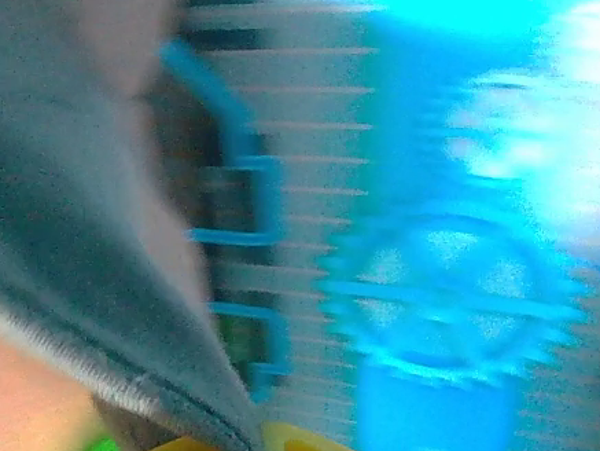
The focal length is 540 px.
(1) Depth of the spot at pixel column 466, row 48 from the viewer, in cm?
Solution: 49.9 cm
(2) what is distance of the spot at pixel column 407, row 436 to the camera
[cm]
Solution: 77.1 cm
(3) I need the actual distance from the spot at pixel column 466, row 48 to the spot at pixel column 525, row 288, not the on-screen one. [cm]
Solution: 27.1 cm
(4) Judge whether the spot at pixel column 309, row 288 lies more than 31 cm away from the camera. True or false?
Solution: true
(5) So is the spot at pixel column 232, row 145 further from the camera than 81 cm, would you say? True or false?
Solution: false
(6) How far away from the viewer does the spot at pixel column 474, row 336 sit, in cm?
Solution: 65.8 cm
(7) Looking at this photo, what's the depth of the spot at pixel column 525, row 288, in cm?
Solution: 61.0 cm
